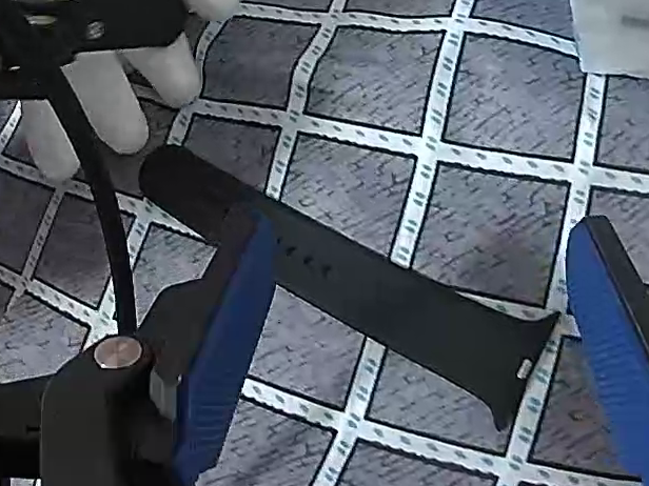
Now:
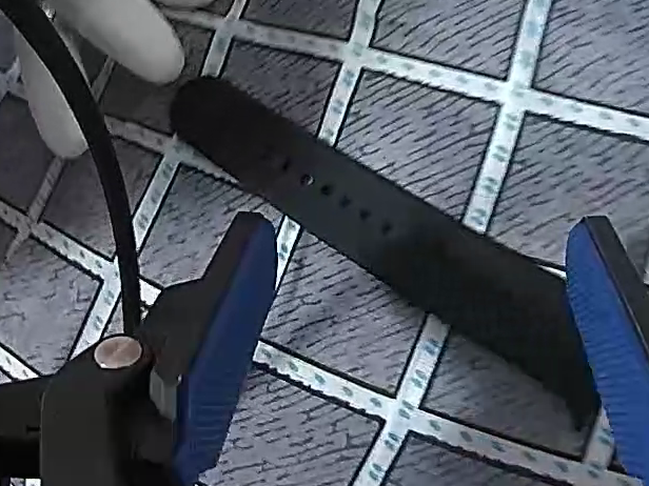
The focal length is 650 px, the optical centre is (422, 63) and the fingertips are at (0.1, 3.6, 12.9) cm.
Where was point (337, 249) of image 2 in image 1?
[287, 289]
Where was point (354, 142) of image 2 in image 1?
[295, 196]
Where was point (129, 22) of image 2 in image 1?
[106, 98]
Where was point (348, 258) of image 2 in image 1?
[296, 295]
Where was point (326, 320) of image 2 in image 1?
[281, 349]
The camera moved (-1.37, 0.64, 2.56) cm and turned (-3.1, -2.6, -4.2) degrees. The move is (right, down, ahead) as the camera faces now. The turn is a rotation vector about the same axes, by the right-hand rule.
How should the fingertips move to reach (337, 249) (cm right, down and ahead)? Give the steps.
In image 1: (287, 289)
Lens distortion: too large to triangulate
Depth ≈ 14.6 cm
Right of the camera ≈ -2.0 cm
Down from the camera ≈ 4.3 cm
Offset = (right, down, depth) - fingertips = (-2.0, 4.3, 14.6) - (0.1, 3.6, 12.9) = (-2.1, 0.7, 1.7) cm
Between the fingers? maybe
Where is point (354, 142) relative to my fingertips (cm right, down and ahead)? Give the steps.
In image 1: (295, 196)
Lens distortion: too large to triangulate
Depth ≈ 15.9 cm
Right of the camera = (x - centre x) * depth / focal length = (354 - 422) * 15.9 / 650 = -1.7 cm
Down from the camera = (y - centre y) * depth / focal length = (142 - 63) * 15.9 / 650 = 1.9 cm
Offset = (right, down, depth) - fingertips = (-1.7, 1.9, 15.9) - (0.1, 3.6, 12.9) = (-1.8, -1.7, 3.0) cm
Between the fingers? no
